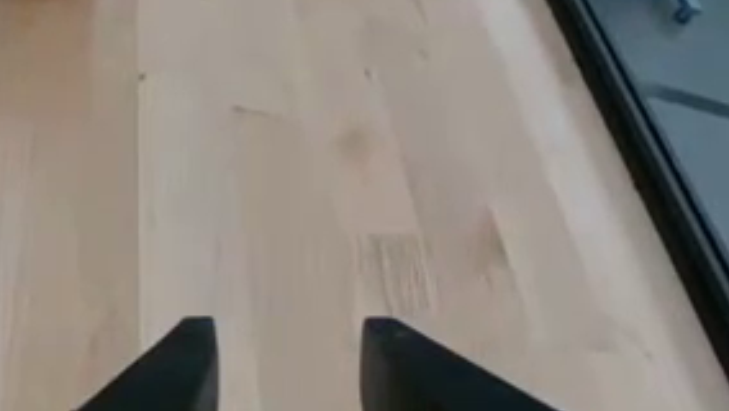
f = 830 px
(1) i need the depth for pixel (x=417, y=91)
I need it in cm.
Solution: About 48.4 centimetres from the camera.
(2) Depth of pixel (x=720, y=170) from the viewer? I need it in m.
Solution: About 2.384 metres.
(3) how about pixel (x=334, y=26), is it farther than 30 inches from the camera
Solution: No.
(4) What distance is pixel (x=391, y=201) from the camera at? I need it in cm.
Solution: Pixel (x=391, y=201) sits about 41.5 centimetres away.
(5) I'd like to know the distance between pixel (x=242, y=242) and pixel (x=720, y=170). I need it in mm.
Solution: Around 2248 millimetres.
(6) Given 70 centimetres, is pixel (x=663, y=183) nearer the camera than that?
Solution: Yes.
